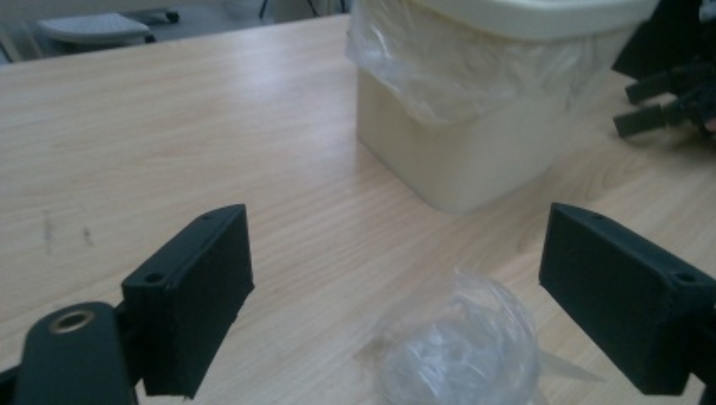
Where in the image do you see any bag, and how far from the camera (in centimetres)?
x=460, y=346, 19.7 centimetres
